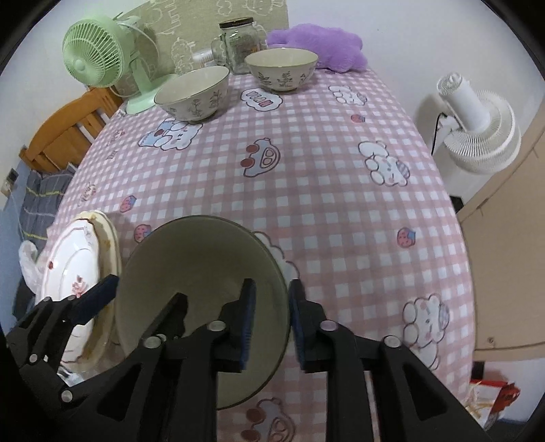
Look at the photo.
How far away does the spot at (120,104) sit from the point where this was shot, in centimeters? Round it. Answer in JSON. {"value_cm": 47}
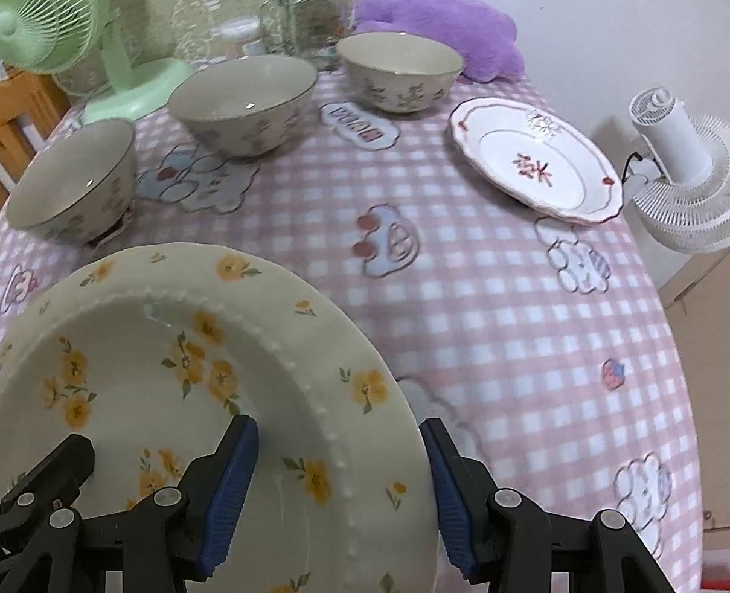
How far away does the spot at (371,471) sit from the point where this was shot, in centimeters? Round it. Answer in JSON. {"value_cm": 9}
